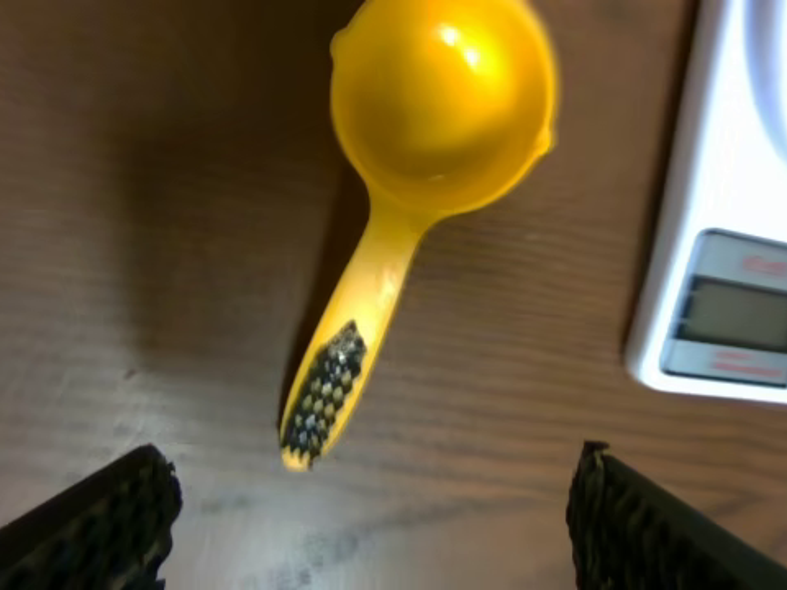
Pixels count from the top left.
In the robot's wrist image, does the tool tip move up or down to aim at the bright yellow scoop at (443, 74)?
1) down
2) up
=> 2
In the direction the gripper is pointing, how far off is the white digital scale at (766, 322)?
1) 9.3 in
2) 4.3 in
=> 2
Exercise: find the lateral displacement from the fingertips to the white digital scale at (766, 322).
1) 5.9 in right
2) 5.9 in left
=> 1
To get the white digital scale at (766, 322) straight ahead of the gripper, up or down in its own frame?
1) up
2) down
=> 2
